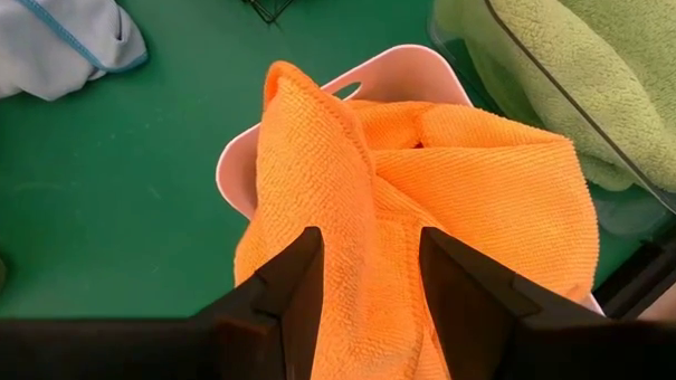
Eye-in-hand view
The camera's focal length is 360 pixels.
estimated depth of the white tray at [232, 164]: 7.5 in.
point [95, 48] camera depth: 10.3 in.
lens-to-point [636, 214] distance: 10.5 in.
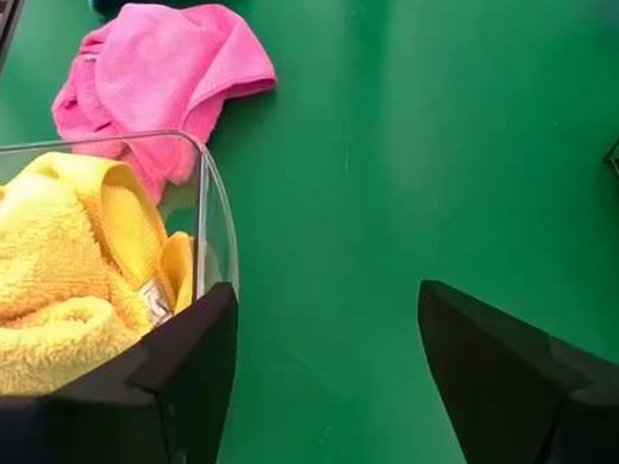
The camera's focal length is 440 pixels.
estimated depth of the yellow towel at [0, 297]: 5.8 in.
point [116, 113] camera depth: 12.2 in.
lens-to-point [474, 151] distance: 12.7 in.
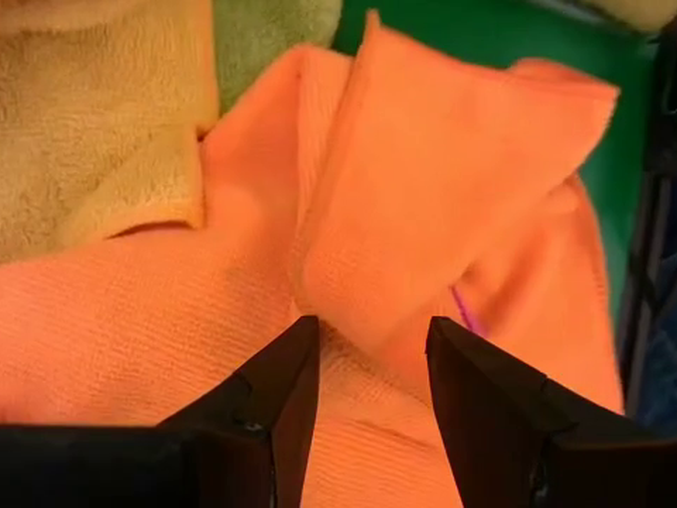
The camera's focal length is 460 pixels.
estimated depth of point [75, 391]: 4.6 in.
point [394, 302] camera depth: 5.1 in.
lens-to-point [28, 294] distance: 4.6 in.
